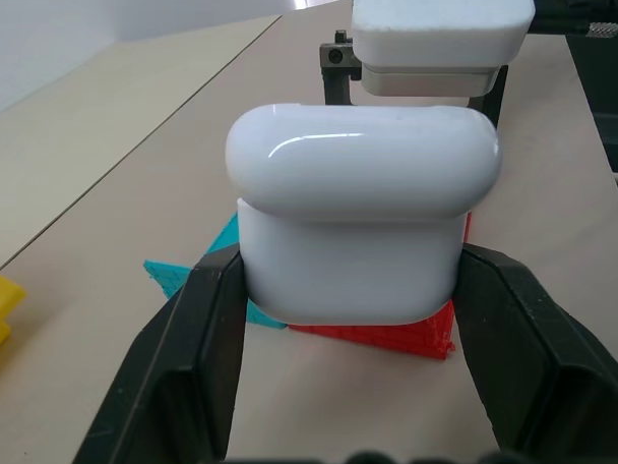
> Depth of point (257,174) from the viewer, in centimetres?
Around 6.8 cm
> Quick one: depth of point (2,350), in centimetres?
Around 21.7 cm
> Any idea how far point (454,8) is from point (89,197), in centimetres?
Around 32.0 cm
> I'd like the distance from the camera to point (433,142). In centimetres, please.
Around 6.8 cm
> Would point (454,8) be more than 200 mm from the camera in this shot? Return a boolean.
False
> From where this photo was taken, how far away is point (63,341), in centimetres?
Around 21.0 cm
